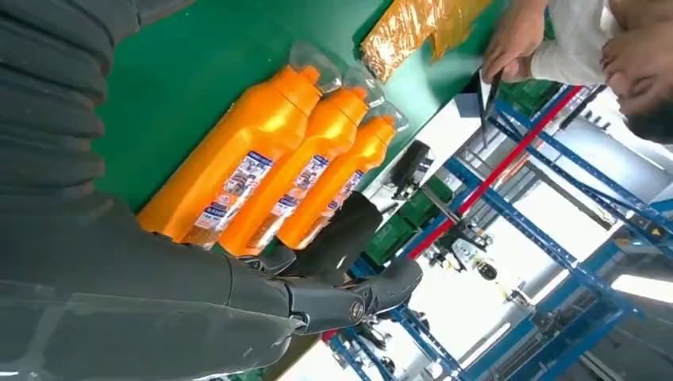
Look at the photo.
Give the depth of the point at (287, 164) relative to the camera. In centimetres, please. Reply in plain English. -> It's roughly 42.3 cm from the lens.
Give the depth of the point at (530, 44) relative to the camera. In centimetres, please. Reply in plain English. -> It's roughly 64.1 cm from the lens.
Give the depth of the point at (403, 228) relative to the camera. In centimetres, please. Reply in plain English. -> It's roughly 256.9 cm from the lens.
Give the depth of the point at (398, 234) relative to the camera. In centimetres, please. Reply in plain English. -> It's roughly 257.8 cm from the lens.
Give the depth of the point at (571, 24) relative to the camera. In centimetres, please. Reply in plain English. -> It's roughly 74.3 cm from the lens.
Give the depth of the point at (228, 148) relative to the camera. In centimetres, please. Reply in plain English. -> It's roughly 32.9 cm from the lens.
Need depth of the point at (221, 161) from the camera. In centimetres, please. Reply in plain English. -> Roughly 33.1 cm from the viewpoint.
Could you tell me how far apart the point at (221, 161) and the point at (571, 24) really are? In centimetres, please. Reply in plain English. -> About 82.1 cm apart.
